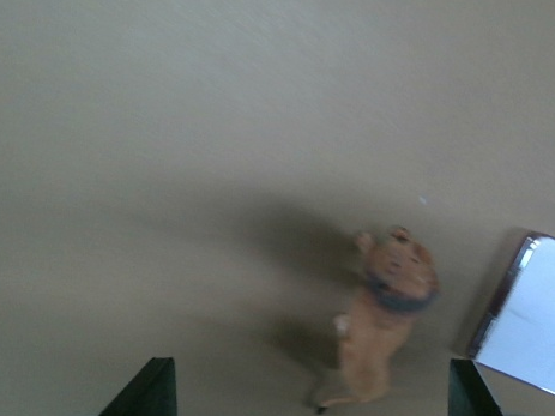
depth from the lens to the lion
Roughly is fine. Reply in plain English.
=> Around 217 millimeters.
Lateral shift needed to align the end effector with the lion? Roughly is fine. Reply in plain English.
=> Should be 28 millimeters right.
